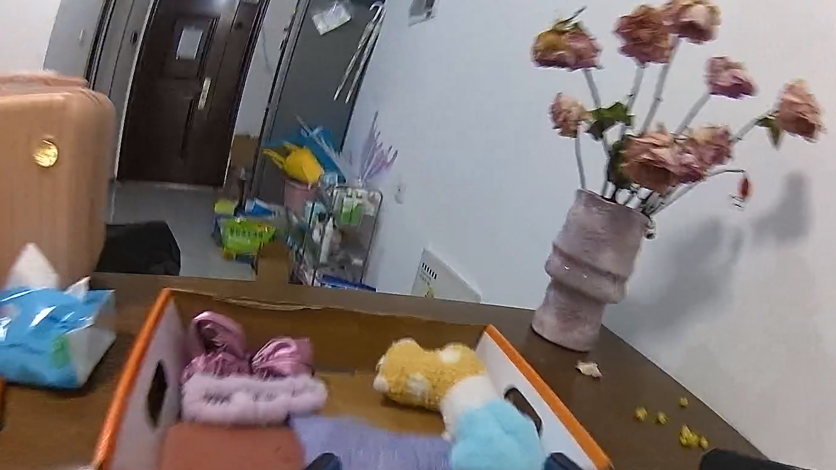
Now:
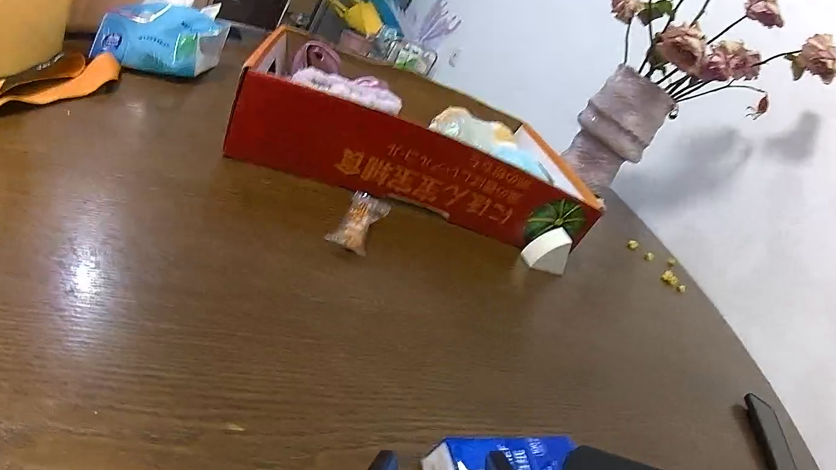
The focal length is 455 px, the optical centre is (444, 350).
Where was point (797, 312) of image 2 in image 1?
[831, 414]
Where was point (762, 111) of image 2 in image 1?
[746, 196]
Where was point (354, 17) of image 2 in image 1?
[293, 166]
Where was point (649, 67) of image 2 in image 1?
[613, 187]
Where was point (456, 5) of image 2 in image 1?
[389, 135]
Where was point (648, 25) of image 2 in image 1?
[601, 138]
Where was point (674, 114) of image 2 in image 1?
[651, 232]
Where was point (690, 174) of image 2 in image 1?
[680, 285]
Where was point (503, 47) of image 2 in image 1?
[446, 174]
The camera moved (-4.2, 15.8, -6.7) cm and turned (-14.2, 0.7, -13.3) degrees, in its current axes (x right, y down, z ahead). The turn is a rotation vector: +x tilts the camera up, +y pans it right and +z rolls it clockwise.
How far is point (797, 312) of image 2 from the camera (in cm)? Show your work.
In image 1: (831, 414)
Lens distortion: too large to triangulate
Estimated depth ≈ 56.3 cm
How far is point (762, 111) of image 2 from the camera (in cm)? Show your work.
In image 1: (746, 196)
Lens distortion: too large to triangulate
Estimated depth ≈ 53.8 cm
